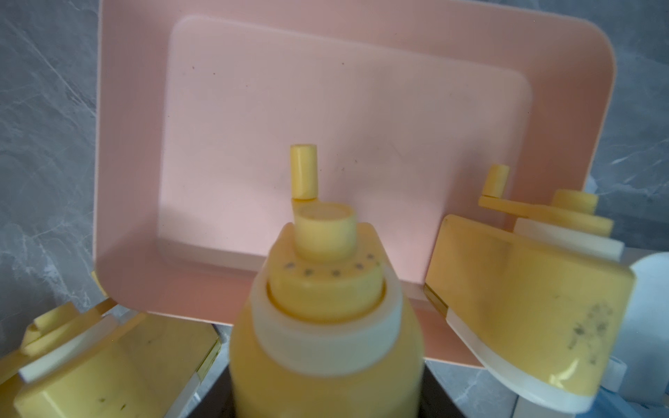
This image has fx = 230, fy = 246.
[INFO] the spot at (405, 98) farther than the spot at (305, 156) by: 7 centimetres
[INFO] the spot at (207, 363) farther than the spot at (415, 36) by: 2 centimetres
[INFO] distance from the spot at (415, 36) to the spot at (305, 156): 12 centimetres
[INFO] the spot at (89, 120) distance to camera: 17 centimetres
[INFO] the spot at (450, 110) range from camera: 16 centimetres
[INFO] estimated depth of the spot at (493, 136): 16 centimetres
